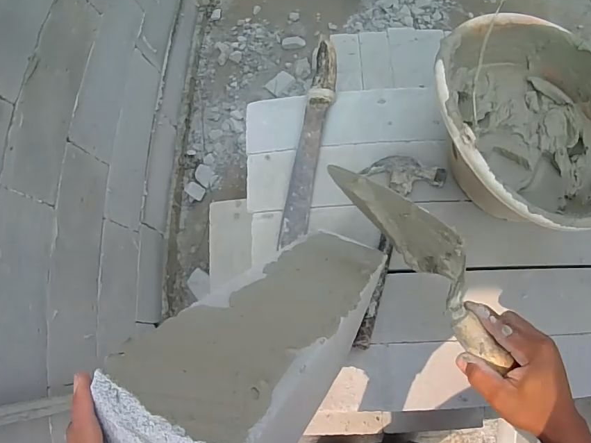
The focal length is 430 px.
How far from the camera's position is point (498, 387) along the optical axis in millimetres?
331

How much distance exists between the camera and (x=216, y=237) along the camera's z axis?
4.200 feet

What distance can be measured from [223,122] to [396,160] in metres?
1.14

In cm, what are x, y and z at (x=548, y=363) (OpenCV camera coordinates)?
(22.3, 11.6, 31.3)

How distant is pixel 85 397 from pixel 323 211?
1.549ft

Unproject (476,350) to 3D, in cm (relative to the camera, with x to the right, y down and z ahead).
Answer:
(17.3, 11.8, 36.6)

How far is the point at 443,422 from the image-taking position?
2.289ft

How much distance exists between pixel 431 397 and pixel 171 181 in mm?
1240

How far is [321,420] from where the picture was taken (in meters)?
0.74

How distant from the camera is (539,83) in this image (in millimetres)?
494

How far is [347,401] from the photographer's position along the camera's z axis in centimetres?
56.3

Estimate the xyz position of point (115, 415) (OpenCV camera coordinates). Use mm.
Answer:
(-103, 103, 205)

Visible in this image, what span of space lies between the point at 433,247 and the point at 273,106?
16.51 inches

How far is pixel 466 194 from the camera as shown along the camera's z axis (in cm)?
59.0

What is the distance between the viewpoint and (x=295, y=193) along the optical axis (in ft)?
2.13

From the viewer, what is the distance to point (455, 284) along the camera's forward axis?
15.54 inches

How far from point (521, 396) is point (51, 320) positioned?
0.94m
